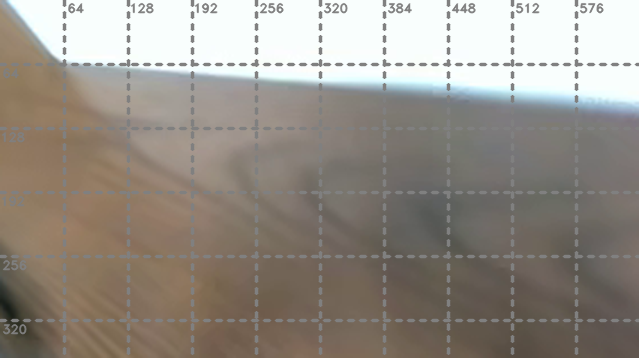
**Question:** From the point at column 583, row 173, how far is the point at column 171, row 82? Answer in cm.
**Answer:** 46.9 centimetres.

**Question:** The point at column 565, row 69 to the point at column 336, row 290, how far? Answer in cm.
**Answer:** 19.0 centimetres.

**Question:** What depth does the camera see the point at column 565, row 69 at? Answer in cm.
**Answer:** 47.0 centimetres.

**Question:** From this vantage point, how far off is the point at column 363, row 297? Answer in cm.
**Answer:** 44.6 centimetres.

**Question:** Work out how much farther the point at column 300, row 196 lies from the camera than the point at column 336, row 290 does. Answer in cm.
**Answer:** 8.4 centimetres.

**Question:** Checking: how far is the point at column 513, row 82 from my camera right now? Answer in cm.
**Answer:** 50.7 centimetres.

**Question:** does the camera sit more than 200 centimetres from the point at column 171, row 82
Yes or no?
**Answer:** No.

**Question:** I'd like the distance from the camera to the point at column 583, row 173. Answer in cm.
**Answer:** 44.1 centimetres.

